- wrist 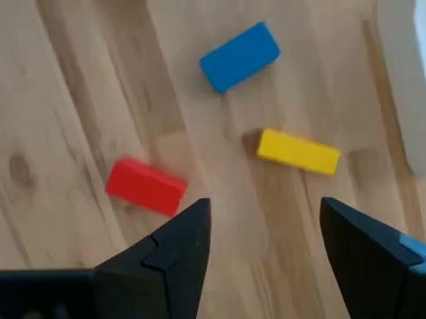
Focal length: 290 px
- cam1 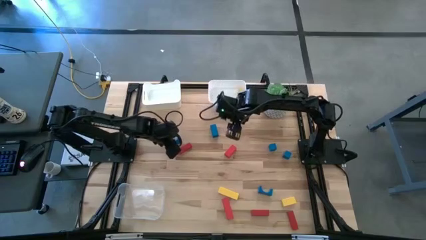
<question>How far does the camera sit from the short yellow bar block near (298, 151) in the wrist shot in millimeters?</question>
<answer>253 mm.</answer>
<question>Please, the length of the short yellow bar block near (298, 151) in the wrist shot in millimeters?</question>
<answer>75 mm.</answer>
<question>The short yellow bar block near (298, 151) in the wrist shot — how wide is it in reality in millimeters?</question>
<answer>25 mm.</answer>
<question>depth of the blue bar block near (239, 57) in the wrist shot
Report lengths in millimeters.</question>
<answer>225 mm.</answer>
